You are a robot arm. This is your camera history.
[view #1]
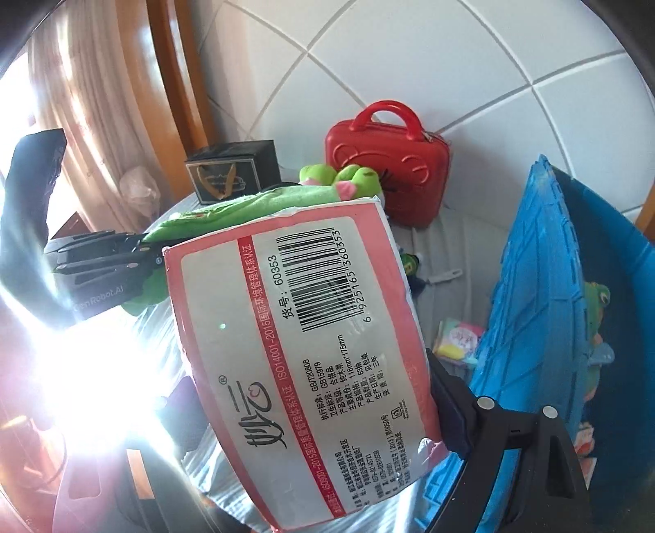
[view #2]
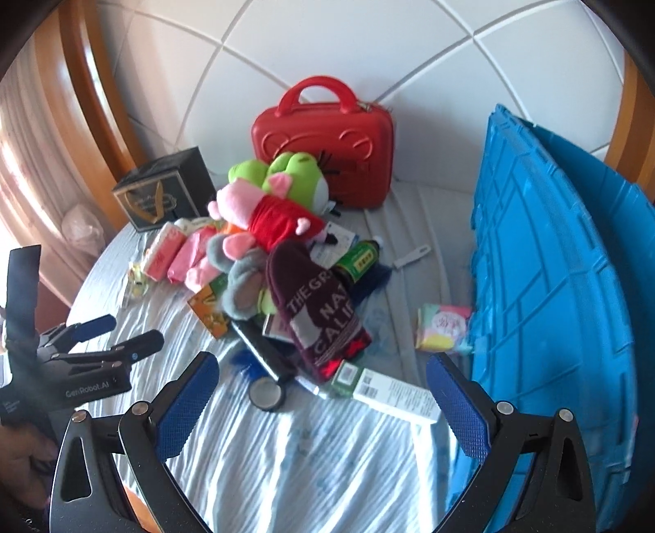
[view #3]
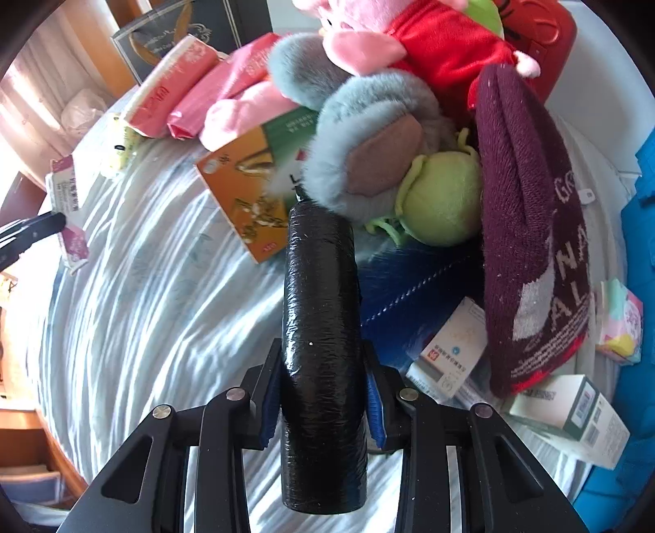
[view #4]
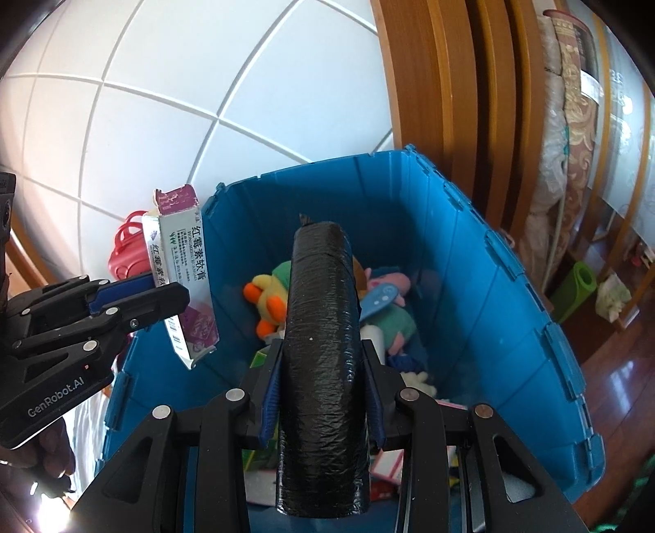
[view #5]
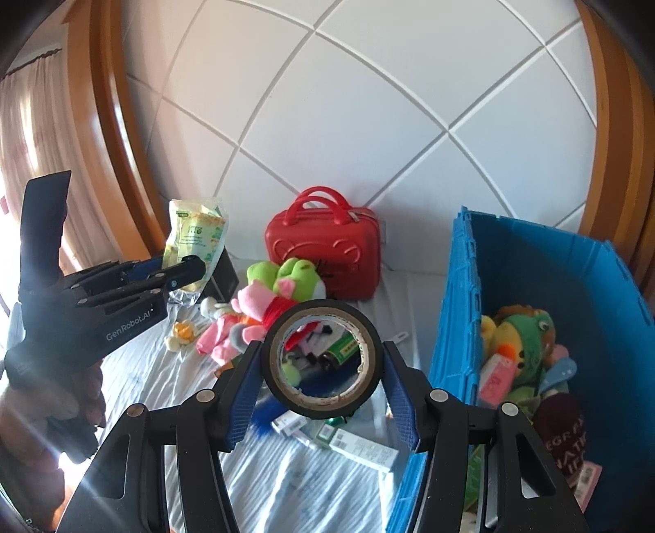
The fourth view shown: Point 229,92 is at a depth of 46 centimetres.
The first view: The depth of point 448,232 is 58 centimetres.
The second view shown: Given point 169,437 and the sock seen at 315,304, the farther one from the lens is the sock seen at 315,304.
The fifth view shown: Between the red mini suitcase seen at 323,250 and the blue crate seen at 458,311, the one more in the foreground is the blue crate.
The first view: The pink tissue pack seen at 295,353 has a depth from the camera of 8 centimetres.
